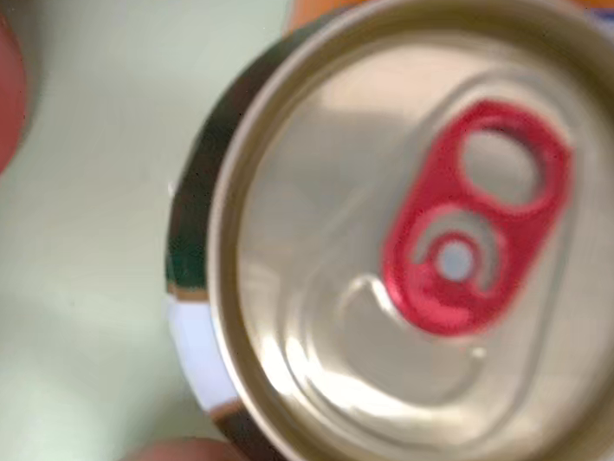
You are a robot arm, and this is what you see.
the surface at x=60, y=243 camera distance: 16.7 cm
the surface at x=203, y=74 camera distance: 18.0 cm
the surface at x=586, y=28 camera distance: 7.1 cm
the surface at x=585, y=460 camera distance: 6.9 cm
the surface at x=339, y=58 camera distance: 7.1 cm
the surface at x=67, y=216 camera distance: 16.9 cm
